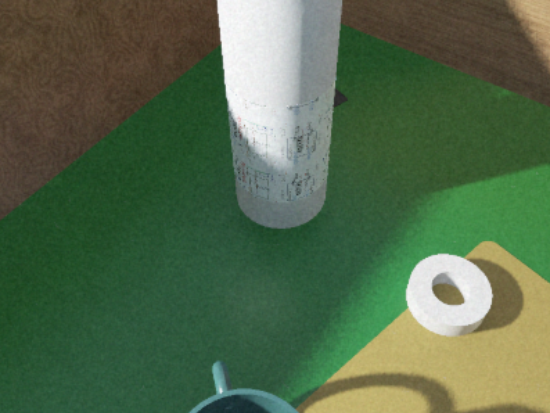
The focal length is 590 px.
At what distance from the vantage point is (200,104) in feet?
2.167

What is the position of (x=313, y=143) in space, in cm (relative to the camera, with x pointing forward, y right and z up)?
(47.6, 3.1, 5.1)

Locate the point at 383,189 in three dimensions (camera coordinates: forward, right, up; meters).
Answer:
(0.582, 0.107, 0.018)

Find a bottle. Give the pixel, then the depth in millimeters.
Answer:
(280, 46), 389 millimeters

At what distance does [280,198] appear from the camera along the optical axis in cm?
51.9

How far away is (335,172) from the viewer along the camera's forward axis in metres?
0.596

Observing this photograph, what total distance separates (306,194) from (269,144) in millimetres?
78

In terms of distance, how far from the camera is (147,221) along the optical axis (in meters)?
0.562

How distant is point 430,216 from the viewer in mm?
561

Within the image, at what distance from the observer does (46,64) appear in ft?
2.049

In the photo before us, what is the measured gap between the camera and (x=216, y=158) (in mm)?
610

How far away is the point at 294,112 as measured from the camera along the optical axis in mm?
439

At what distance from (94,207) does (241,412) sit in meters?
0.285

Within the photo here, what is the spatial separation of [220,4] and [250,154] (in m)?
0.132
